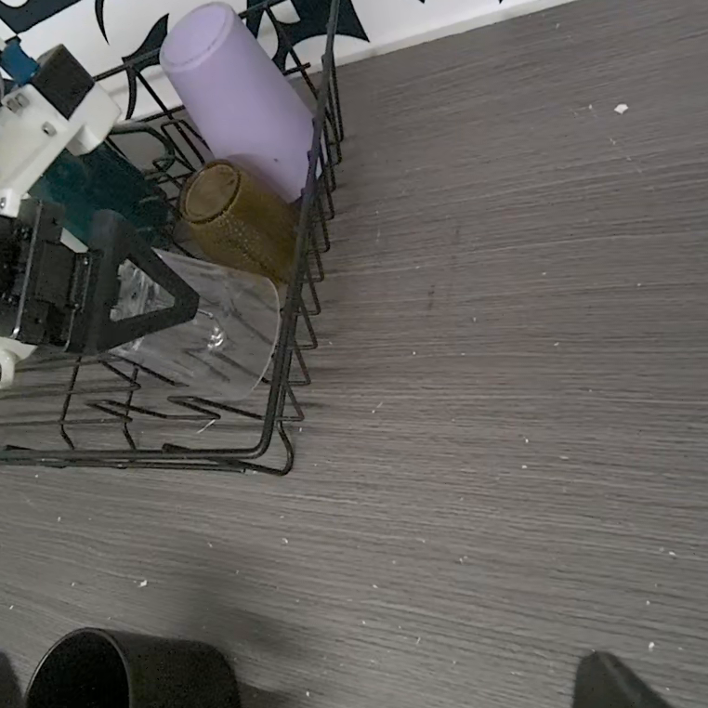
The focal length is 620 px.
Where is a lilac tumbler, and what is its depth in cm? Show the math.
Position in the image: (248, 112)
Edges: (201, 136), (284, 76)
Size in pixels = √((284 − 201)² + (136 − 76)²) = 102 px
Physical size ≈ 7.1 cm
Depth = focal length × physical size ÷ size in pixels = 620 × 7.1 ÷ 102 = 43.2 cm
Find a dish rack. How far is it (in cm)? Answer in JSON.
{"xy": [32, 426], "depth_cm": 59.1}
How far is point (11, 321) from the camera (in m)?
0.30
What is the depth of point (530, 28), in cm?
49.3
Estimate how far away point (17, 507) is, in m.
0.56
